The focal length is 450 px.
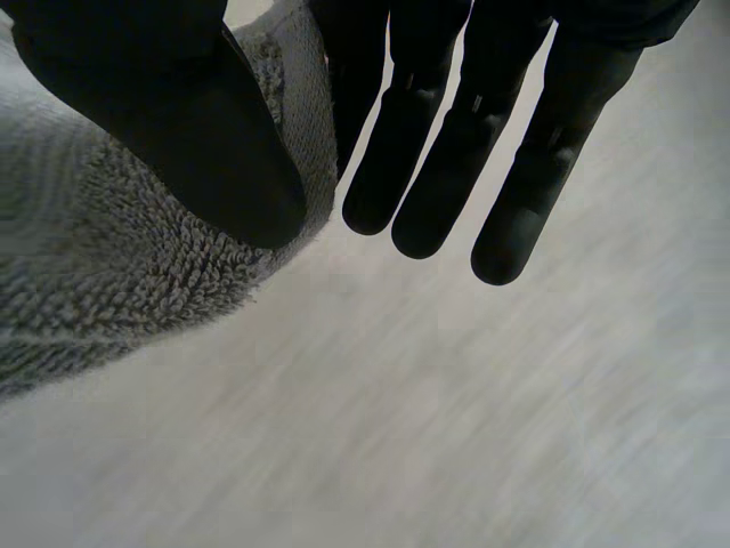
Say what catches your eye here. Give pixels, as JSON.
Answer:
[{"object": "towel", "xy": [104, 287]}]

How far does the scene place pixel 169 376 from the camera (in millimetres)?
478

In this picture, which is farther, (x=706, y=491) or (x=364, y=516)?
(x=706, y=491)

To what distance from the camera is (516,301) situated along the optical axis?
0.660 metres

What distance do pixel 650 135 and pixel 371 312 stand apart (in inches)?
27.39

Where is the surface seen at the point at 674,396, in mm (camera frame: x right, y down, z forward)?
(511, 206, 725)

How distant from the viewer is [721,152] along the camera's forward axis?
0.941 meters

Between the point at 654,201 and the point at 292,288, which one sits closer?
the point at 292,288

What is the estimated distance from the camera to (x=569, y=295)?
0.699m

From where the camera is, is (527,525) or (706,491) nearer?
(527,525)

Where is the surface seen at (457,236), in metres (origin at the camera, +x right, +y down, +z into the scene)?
(0.141, -0.049, 0.656)

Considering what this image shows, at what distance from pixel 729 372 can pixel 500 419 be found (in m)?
0.496

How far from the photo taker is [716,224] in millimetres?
873

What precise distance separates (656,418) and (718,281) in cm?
32.1

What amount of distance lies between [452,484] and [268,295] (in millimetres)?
327

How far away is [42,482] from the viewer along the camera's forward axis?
1.376 ft

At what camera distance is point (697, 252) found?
82.9 cm

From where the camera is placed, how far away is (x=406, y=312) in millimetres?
592
